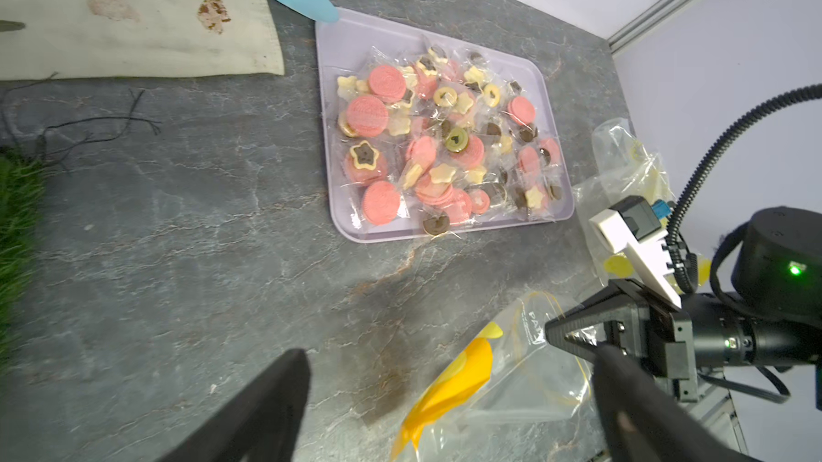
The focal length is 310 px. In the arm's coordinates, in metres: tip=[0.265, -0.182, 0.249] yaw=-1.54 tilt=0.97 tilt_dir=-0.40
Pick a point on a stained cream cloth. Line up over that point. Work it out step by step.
Stained cream cloth: at (132, 7)
Where the gripper would land: (309, 337)
Error right in the image ≈ -0.185 m
Error up in the image ≈ 0.253 m
Image right, in the arm's axes = (cos(yaw), sin(yaw)) = (cos(-1.54), sin(-1.54)) = (0.031, -1.000)
Image up, in the arm's axes = (-sin(yaw), cos(yaw)) = (1.000, 0.031)
Move = error right * image right + error up * image up = -0.185 * (0.031, -1.000) + 0.253 * (1.000, 0.031) = (0.247, 0.193) m
Goal = tip + move = (0.265, -0.182) + (0.247, 0.193) = (0.512, 0.011) m
Length of the move = sqrt(0.247^2 + 0.193^2) = 0.313 m
Lined up already (within 0.02 m)? 0.313 >= 0.02, so no
